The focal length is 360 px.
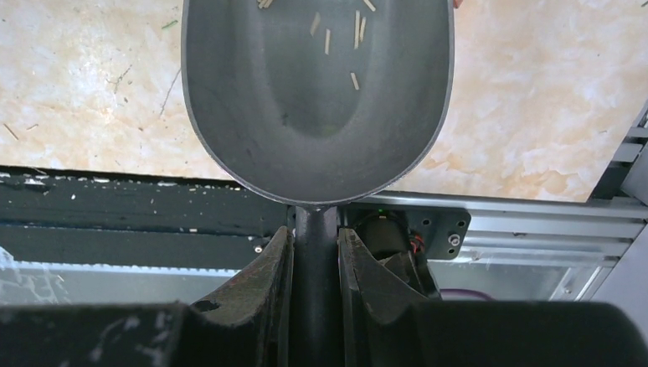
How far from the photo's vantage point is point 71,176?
36.0 centimetres

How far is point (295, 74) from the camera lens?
145mm

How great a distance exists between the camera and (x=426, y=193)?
0.386m

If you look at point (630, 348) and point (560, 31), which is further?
point (560, 31)

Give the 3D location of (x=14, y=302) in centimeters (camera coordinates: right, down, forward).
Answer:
(-38.1, 14.7, 44.8)

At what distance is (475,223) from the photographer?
40.8cm

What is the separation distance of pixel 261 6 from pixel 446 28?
0.225 feet

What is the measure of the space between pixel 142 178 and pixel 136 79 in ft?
0.335

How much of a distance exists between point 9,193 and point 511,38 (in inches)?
19.57

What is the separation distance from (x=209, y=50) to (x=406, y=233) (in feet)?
0.991

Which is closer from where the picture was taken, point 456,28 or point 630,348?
point 630,348

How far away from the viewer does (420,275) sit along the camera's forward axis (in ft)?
0.927

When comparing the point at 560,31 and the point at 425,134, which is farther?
the point at 560,31

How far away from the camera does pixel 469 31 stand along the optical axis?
295 millimetres

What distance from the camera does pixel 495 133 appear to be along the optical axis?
348 millimetres

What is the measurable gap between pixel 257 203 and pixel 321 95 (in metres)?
0.251

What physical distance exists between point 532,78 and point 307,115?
10.48 inches

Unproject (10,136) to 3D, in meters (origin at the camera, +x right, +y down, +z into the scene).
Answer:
(-0.288, -0.044, 0.334)

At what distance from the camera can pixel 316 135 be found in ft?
0.481

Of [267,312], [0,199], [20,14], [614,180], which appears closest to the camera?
[267,312]

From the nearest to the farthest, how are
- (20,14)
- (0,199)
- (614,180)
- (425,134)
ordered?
(425,134) < (20,14) < (0,199) < (614,180)

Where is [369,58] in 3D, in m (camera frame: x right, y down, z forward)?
(0.018, -0.050, 0.144)

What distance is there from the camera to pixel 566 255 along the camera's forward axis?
17.19 inches
